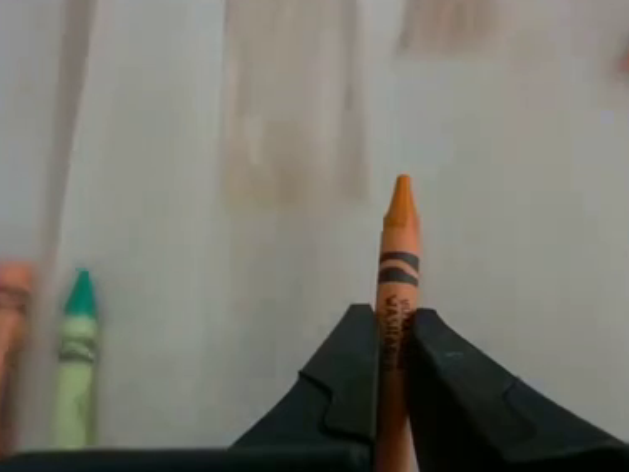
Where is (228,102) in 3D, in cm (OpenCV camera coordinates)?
(-2.6, -4.1, 16.8)

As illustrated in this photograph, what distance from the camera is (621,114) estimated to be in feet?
0.496

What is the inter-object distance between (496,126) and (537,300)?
0.053m

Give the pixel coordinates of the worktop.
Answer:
(576, 201)

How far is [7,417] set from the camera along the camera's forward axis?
0.447ft

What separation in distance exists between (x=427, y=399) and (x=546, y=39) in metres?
0.131

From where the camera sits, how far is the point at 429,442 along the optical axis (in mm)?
83

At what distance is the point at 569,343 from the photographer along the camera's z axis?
129 millimetres

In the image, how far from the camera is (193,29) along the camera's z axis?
7.14 inches

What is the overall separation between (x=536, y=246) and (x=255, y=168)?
0.081 metres

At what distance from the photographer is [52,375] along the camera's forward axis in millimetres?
139

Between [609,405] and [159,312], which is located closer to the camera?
[609,405]

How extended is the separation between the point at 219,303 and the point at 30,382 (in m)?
0.050

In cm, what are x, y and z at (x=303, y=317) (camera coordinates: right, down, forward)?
(-0.2, 2.1, 14.0)

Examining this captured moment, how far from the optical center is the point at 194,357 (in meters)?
0.139

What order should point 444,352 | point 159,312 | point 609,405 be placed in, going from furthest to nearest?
point 159,312, point 609,405, point 444,352

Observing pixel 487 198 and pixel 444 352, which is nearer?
pixel 444 352

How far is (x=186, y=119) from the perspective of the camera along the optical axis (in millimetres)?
168

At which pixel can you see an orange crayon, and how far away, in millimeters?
(393, 285), 101 millimeters
